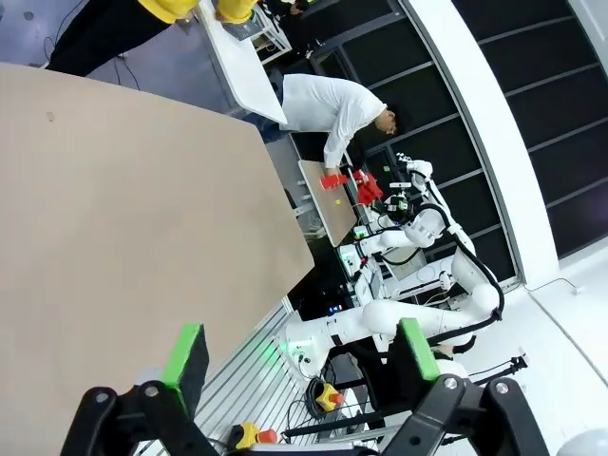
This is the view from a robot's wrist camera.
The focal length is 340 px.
Query: I need the actual distance from the bare beige tabletop at (124, 218) to the spot at pixel (550, 427), not the on-screen one. (Unit: cm)
Result: 257.2 cm
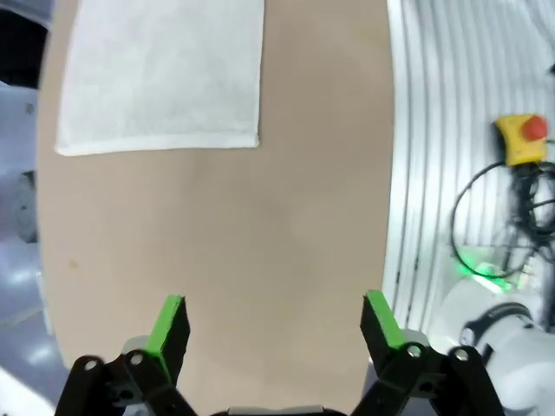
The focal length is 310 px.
Query: I need the actual distance from the spot at pixel (130, 334) to the yellow stop button box at (520, 139), not the on-screen one. (Unit: cm)
Result: 70.9 cm
